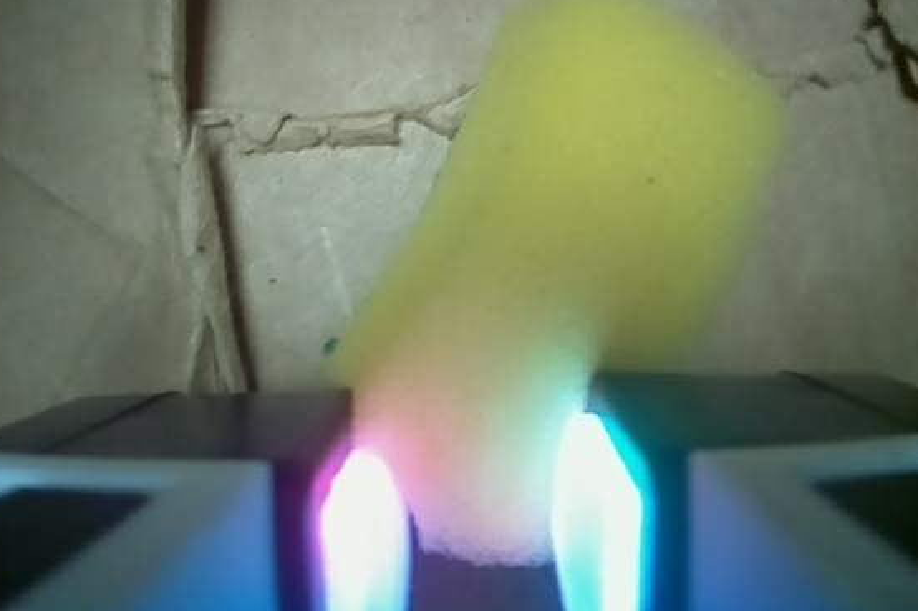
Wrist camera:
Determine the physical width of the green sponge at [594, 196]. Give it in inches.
1.6in
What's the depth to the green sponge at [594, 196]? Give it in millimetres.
76mm
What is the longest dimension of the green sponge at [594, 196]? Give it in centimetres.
8.1cm
